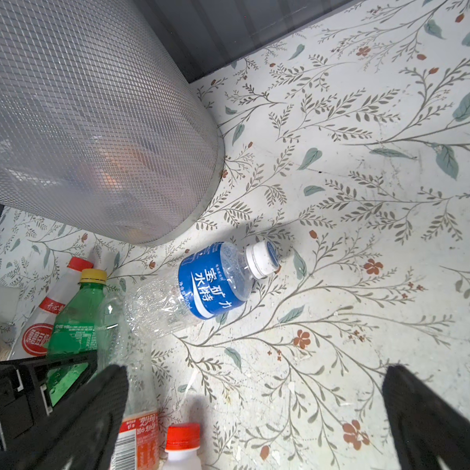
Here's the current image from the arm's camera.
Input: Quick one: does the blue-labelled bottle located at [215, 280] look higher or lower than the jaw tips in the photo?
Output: Higher.
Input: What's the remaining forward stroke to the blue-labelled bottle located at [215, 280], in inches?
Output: About 5.2 inches.
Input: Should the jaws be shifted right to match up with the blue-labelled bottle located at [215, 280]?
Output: No.
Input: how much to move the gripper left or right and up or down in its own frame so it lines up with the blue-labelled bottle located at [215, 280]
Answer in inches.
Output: 1.4 inches to the left; 2.3 inches down.
